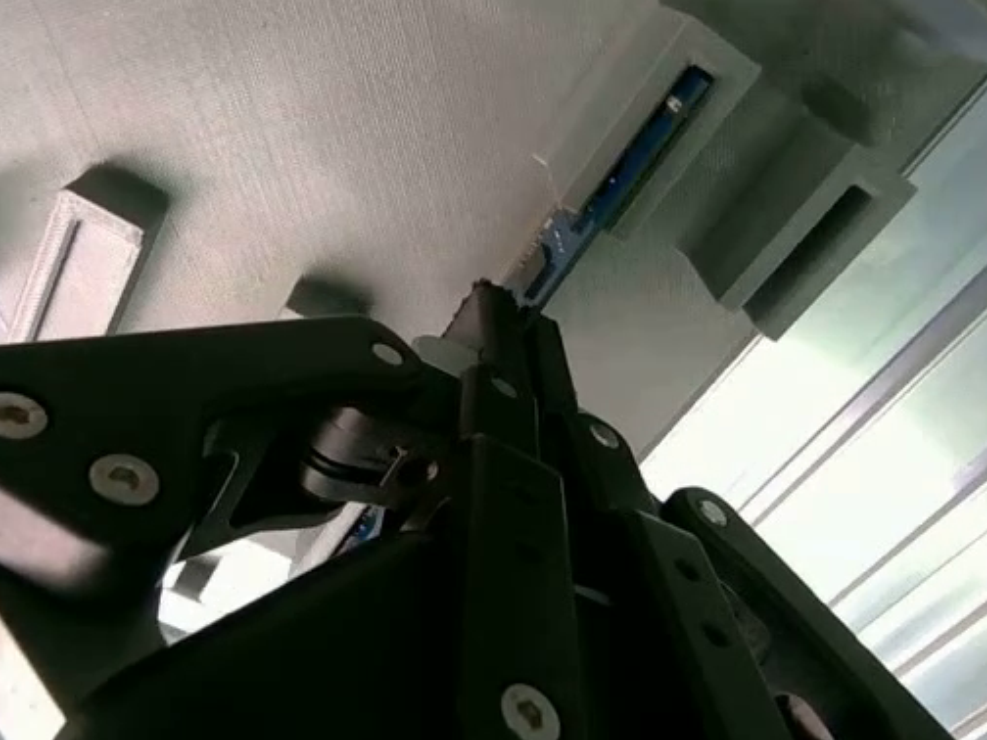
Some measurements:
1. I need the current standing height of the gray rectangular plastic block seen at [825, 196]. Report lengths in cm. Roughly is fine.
3
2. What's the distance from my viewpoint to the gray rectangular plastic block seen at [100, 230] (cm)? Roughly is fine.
15
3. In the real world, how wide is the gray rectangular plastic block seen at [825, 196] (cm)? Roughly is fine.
2
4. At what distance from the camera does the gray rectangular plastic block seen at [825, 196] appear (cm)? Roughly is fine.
13
